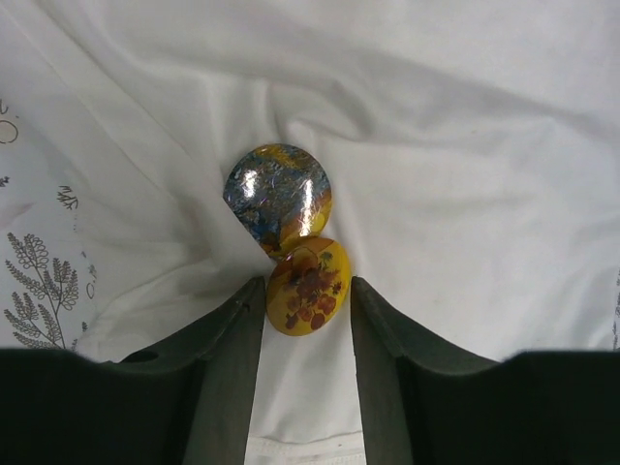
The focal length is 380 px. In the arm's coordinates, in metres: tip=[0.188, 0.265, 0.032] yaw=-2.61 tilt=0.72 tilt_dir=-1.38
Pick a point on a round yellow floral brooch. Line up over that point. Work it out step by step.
Round yellow floral brooch: at (308, 288)
Spot straight below the gripper: (305, 284)
Gap right in the picture ~ 0.001 m
Gap up in the picture ~ -0.002 m
Picture right, in the arm's axes = (cos(yaw), sin(yaw)) = (cos(-2.61), sin(-2.61)) = (-0.862, -0.507)
Picture up, in the arm's axes = (-sin(yaw), cos(yaw)) = (0.507, -0.862)
Move = gap right * picture right + gap up * picture up = 0.001 * (-0.862, -0.507) + (-0.002) * (0.507, -0.862) = (-0.002, 0.001) m
New position = tip + move = (0.188, 0.265) + (-0.002, 0.001) = (0.186, 0.266) m
Length of the move = sqrt((-0.002)**2 + 0.001**2) = 0.002 m
Already lined up (within 0.02 m)? 0.002 < 0.02, so yes
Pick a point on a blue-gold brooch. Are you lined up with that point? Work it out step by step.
Blue-gold brooch: at (278, 194)
Spot straight below the gripper: (305, 284)
Gap right in the picture ~ -0.009 m
Gap up in the picture ~ 0.036 m
Picture right, in the arm's axes = (cos(yaw), sin(yaw)) = (cos(-2.61), sin(-2.61)) = (-0.862, -0.507)
Picture up, in the arm's axes = (-sin(yaw), cos(yaw)) = (0.507, -0.862)
Move = gap right * picture right + gap up * picture up = -0.009 * (-0.862, -0.507) + 0.036 * (0.507, -0.862) = (0.026, -0.026) m
New position = tip + move = (0.188, 0.265) + (0.026, -0.026) = (0.214, 0.239) m
Length of the move = sqrt(0.026**2 + (-0.026)**2) = 0.037 m
Lined up (within 0.02 m)? 0.037 >= 0.02, so no
